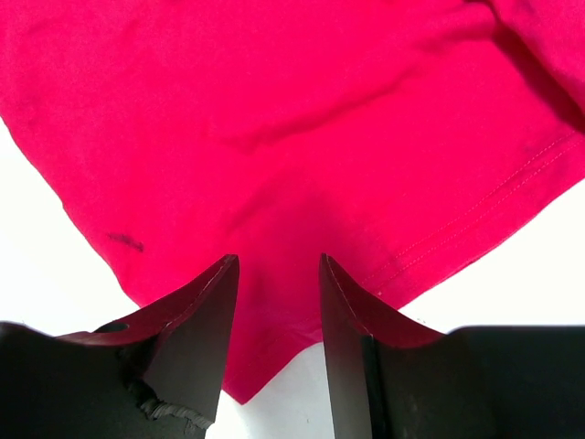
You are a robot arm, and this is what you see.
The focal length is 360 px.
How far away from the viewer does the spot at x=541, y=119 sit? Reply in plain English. It's 17.3 centimeters away.
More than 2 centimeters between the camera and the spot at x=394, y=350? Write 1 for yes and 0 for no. 1
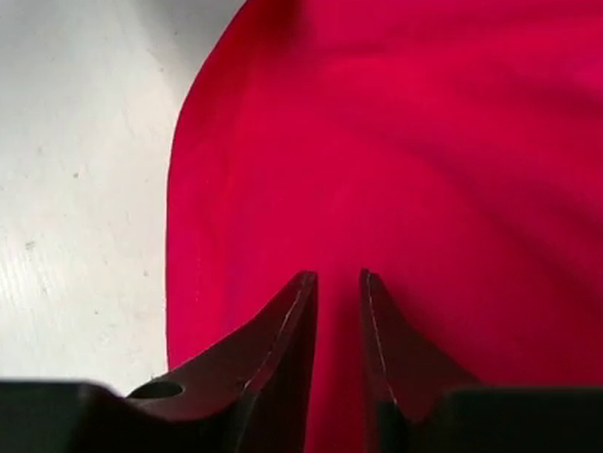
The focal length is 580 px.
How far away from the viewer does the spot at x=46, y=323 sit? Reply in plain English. It's 29.9 centimeters away.
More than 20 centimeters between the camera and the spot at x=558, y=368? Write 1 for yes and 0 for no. 0
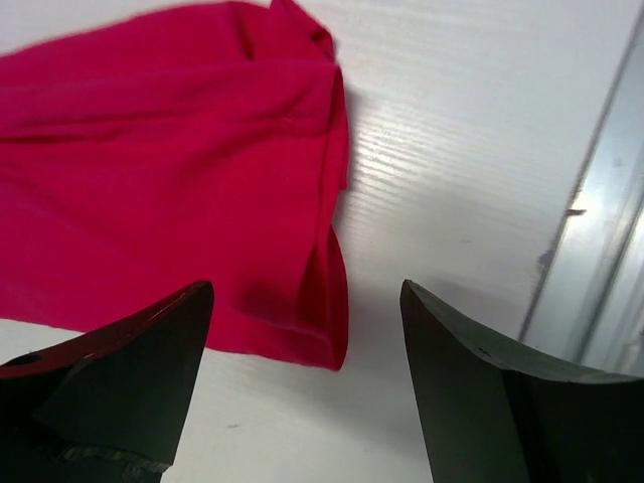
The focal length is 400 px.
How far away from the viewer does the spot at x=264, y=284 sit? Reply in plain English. It's 18.7 centimeters away.
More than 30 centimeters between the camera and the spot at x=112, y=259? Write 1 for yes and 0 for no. 0
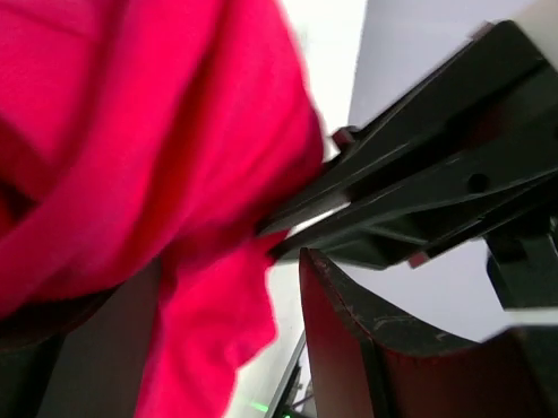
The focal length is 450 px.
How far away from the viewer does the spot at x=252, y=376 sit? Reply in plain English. It's 45.6 centimeters away.
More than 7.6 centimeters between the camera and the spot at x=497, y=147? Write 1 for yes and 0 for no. 1
